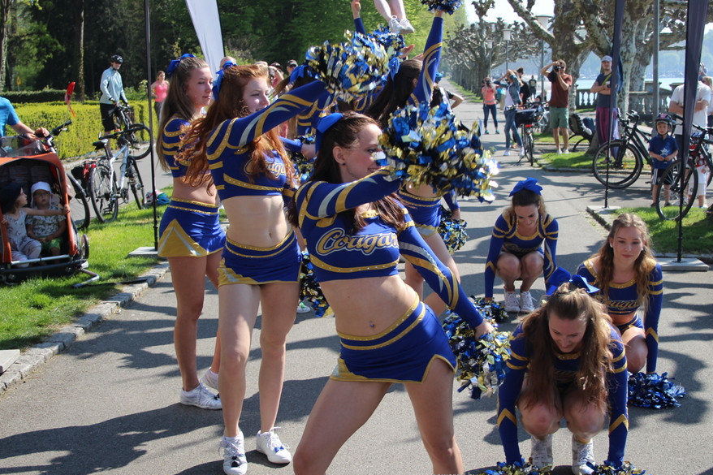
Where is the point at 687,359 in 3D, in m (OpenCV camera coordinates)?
(2.42, 0.89, 5.39)

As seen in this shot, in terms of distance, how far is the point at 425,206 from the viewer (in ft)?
15.9

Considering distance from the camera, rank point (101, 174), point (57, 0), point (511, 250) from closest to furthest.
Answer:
point (511, 250), point (101, 174), point (57, 0)

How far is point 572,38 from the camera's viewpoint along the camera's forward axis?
23891 mm

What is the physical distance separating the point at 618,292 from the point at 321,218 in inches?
99.7

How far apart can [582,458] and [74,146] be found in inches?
767

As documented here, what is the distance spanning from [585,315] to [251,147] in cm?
185

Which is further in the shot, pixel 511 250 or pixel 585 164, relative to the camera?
pixel 585 164

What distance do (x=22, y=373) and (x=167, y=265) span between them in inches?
126

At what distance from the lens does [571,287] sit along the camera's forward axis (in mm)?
3680

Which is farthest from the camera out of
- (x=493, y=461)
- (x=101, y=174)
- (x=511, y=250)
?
(x=101, y=174)

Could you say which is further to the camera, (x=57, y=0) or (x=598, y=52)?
(x=57, y=0)

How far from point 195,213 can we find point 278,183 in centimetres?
80

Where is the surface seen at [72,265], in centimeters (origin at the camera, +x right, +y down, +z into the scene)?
(-286, 29, 756)

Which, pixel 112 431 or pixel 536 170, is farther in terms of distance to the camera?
pixel 536 170

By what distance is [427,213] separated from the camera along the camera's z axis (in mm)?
4852

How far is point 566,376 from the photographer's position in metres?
3.75

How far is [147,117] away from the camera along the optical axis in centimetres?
2786

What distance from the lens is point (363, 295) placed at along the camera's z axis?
2826 mm

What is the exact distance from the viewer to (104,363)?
18.4 feet

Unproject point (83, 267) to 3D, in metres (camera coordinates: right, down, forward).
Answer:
(-2.79, 0.31, 7.67)

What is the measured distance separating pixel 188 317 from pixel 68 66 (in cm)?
4320

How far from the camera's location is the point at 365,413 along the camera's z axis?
2838mm
